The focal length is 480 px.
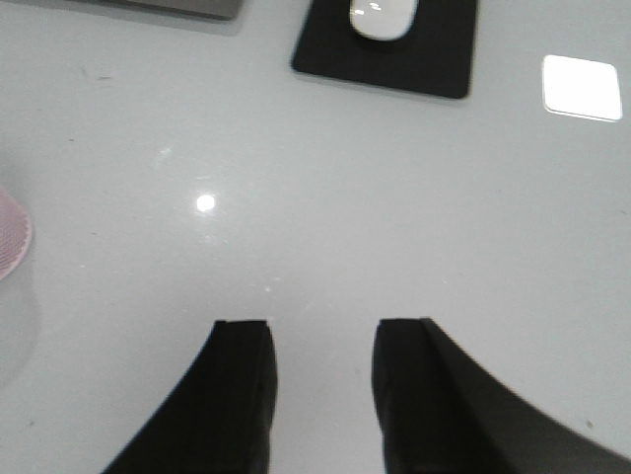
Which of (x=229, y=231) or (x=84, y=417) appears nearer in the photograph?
(x=84, y=417)

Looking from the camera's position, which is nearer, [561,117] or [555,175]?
[555,175]

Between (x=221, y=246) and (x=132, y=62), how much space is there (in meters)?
0.204

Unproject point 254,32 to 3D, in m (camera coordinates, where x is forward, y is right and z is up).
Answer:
(0.466, -0.055, 0.185)

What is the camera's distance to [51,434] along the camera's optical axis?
0.293 meters

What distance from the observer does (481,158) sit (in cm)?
40.8

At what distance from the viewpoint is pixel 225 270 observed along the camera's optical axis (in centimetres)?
34.8

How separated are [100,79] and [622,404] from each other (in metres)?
0.471

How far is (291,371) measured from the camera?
31.7cm

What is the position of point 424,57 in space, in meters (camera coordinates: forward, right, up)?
(0.459, 0.105, 0.158)

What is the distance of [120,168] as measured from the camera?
385 millimetres

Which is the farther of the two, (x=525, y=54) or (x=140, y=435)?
(x=525, y=54)

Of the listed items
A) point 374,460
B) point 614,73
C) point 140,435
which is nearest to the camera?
point 140,435

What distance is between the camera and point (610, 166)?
1.347ft

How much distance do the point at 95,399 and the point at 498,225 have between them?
0.308m

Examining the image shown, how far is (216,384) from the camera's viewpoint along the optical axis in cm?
8.8

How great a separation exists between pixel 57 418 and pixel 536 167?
0.394m

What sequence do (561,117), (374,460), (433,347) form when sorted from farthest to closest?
(561,117), (374,460), (433,347)

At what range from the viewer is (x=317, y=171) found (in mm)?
394

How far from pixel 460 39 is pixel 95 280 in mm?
389

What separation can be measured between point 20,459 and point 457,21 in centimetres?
50.4

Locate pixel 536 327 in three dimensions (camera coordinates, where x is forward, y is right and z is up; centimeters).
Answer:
(33.9, 15.6, -7.0)

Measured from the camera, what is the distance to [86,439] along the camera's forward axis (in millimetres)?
293
